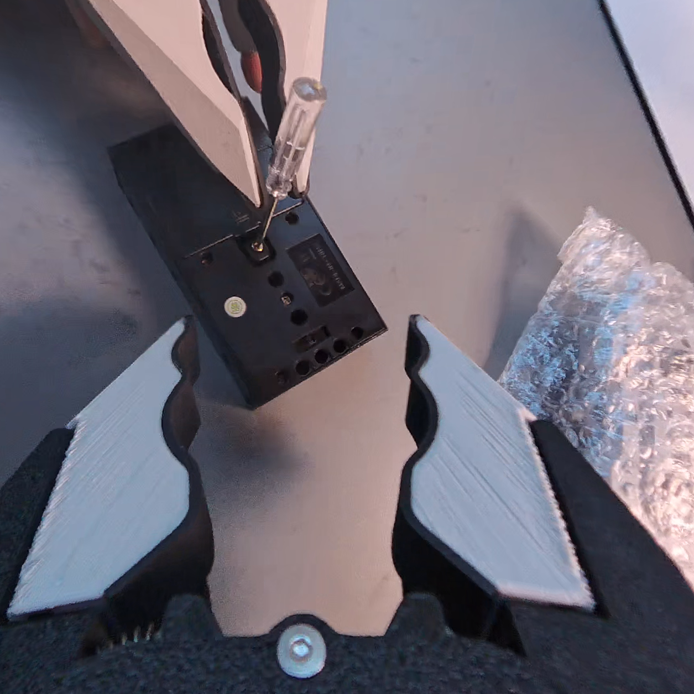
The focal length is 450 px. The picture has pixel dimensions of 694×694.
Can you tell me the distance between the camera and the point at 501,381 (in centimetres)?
19.9

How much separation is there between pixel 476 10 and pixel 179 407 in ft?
0.860

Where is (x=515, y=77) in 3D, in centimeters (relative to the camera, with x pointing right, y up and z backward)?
(8.5, 13.8, -24.5)

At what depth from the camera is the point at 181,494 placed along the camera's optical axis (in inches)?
2.84

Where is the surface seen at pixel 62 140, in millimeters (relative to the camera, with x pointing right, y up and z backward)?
(-113, 81, -168)

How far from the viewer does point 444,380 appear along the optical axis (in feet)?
0.349

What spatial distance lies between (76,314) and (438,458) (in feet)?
0.467

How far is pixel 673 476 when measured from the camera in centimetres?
16.9

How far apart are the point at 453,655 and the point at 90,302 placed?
162mm

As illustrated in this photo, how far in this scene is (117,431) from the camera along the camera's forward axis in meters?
0.084

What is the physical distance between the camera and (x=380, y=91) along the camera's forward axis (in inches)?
8.60

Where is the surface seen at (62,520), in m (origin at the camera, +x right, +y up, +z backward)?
(-0.046, -0.028, -0.066)

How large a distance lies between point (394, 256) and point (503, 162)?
0.080 m

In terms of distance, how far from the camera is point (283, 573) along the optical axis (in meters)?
0.160

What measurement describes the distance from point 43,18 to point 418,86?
16.5 cm

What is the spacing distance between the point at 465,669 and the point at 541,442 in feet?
0.163

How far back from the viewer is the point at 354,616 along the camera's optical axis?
165 mm

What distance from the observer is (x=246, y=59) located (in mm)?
161
